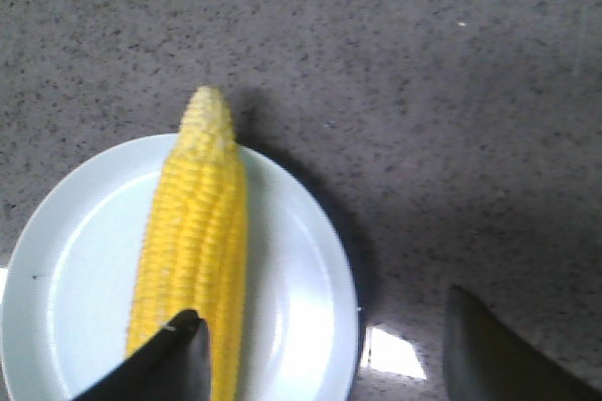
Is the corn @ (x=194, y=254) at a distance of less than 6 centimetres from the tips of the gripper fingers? no
